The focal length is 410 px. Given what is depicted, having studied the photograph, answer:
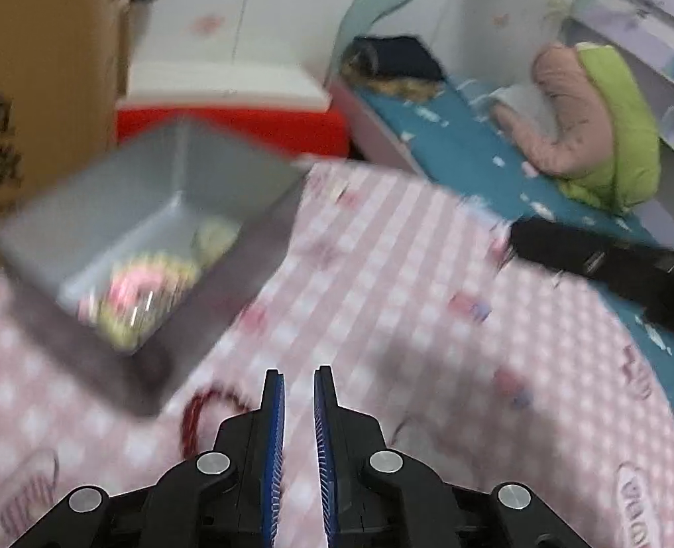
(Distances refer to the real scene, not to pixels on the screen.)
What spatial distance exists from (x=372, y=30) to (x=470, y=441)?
1.586 metres

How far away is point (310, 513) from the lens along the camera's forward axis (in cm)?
16.3

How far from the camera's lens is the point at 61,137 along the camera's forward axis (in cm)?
63.3

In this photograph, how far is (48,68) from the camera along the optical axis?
51.9 cm

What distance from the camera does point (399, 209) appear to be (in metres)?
0.344

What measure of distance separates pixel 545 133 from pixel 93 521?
163.4 cm

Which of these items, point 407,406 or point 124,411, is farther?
point 407,406

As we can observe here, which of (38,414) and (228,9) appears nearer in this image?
(38,414)

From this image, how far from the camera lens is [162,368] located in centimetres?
15.2

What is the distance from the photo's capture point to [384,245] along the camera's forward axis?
305 mm

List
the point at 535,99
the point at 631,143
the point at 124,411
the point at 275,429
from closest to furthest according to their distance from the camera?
1. the point at 275,429
2. the point at 124,411
3. the point at 631,143
4. the point at 535,99

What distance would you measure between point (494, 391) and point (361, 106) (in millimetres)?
1244

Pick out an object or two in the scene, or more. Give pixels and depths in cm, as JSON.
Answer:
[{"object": "table", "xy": [434, 323], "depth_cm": 26.6}]

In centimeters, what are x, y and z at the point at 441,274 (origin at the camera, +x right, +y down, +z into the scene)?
(7.9, 0.0, 30.2)

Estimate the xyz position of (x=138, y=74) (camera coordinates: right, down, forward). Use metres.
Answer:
(-0.612, -0.644, 1.083)

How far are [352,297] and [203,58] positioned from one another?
1.377 meters

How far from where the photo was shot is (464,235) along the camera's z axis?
349 millimetres

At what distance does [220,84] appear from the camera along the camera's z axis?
114.9 cm
